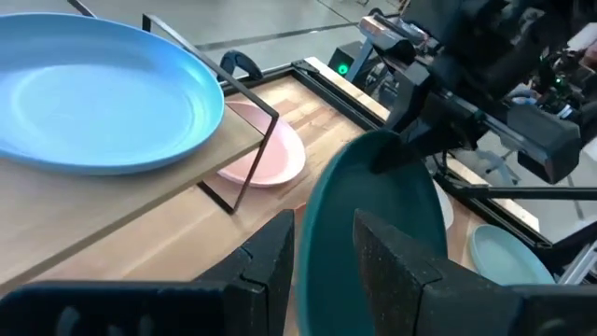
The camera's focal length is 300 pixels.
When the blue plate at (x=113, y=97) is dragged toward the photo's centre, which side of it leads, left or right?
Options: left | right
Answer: right
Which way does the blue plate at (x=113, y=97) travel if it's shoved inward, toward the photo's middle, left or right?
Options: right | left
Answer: right
